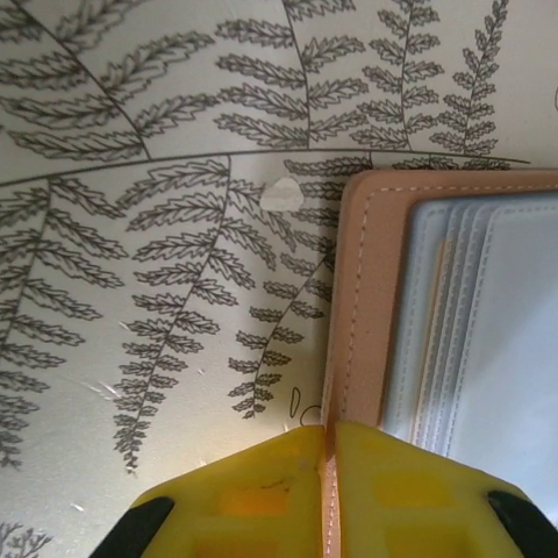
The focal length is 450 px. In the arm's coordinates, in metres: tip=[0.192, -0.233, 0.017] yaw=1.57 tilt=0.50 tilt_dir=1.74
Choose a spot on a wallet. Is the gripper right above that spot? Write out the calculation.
Wallet: at (510, 310)
Going straight down, the gripper lands at: (320, 432)
Error right in the image: about 0.040 m
Error up in the image: about 0.024 m
Image right, in the arm's axes = (cos(yaw), sin(yaw)) = (cos(1.57), sin(1.57)) = (0.001, 1.000)
Image up, in the arm's axes = (-sin(yaw), cos(yaw)) = (-1.000, 0.001)
Move = error right * image right + error up * image up = 0.040 * (0.001, 1.000) + 0.024 * (-1.000, 0.001) = (-0.024, 0.040) m
New position = tip + move = (0.192, -0.233) + (-0.024, 0.040) = (0.168, -0.193) m
Length of the move = sqrt((-0.024)^2 + 0.040^2) = 0.047 m
Lined up (within 0.02 m)? 0.047 >= 0.02, so no
